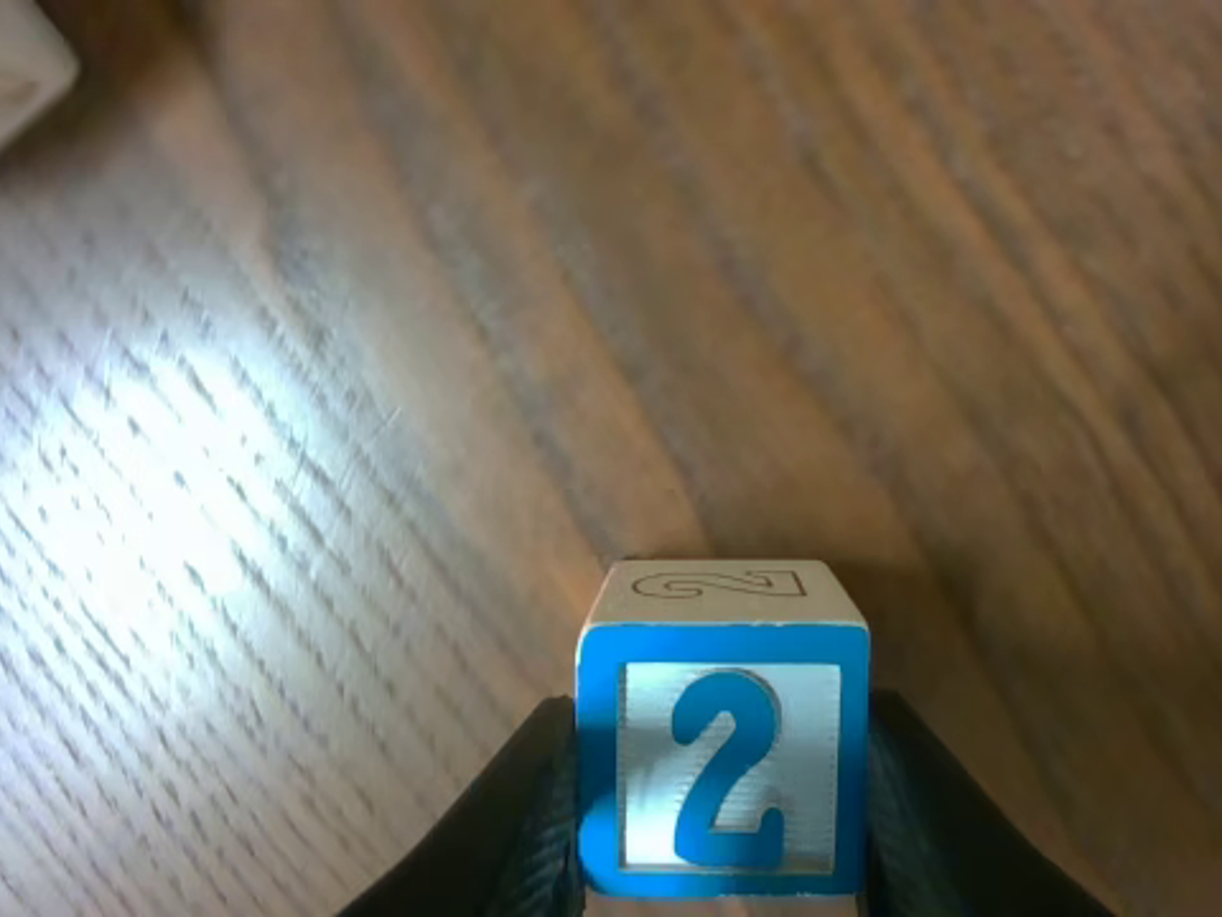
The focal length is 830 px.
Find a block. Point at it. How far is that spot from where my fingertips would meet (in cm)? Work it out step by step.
Where the fingertips would meet: pixel (705, 758), depth ~ 9.5 cm
Block: pixel (724, 640), depth ~ 8.3 cm
Ahead = object depth - fingertip depth = 8.3 - 9.5 = -1.2 cm
Right of the fingertips ~ 0.2 cm
Down from the fingertips ~ -1.6 cm
Total distance = sqrt(ahead**2 + right**2 + down**2) = sqrt((-1.2)**2 + 0.2**2 + (-1.6)**2) = 2.0 cm
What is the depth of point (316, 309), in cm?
11.1
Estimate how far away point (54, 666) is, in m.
0.115
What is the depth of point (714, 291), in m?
0.111
